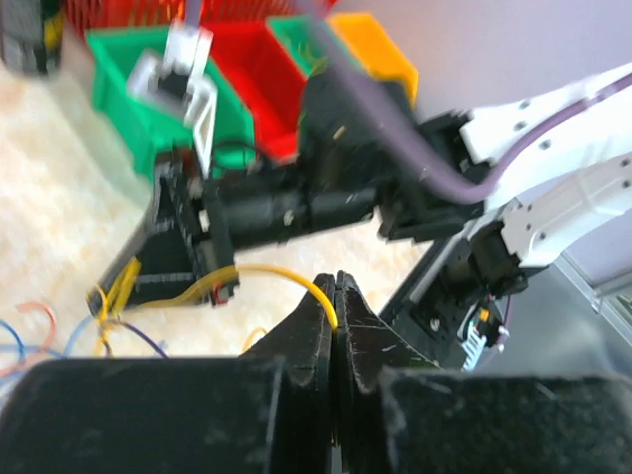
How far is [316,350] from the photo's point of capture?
84 mm

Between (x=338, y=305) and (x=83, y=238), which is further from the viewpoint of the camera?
(x=83, y=238)

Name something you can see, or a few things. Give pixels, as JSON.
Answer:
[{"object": "yellow cable", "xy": [269, 271]}]

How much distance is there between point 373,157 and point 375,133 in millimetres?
18

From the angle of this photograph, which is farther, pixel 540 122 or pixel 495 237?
pixel 495 237

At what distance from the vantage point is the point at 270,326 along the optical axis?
0.480 meters

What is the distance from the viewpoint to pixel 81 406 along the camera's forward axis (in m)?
0.033

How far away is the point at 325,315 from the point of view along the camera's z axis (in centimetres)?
10.4

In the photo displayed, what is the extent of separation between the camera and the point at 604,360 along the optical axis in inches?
28.72

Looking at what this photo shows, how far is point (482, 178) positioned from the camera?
29.1 centimetres

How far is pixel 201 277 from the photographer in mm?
287

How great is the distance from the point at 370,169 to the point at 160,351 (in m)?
0.279

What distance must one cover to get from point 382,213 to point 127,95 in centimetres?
28.8

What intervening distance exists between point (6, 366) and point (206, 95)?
27.8cm

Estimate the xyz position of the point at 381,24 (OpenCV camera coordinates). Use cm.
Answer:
(12.6, -40.8, 82.2)

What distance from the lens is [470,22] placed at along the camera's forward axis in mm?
733

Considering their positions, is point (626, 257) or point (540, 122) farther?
point (626, 257)

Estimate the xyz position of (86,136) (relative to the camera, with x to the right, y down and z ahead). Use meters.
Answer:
(-0.248, -0.109, 0.479)
